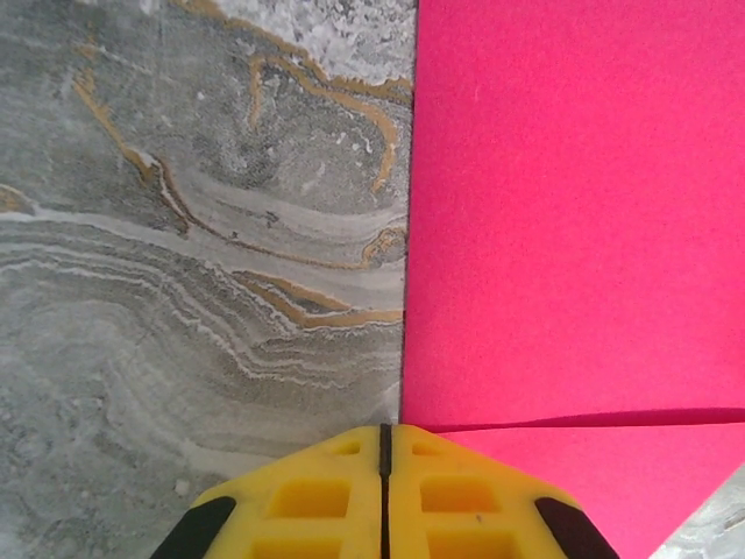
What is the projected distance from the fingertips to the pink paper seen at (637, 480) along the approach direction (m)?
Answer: 0.014 meters
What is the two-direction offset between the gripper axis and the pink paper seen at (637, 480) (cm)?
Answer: 6.4 centimeters to the right, then 2.4 centimeters down
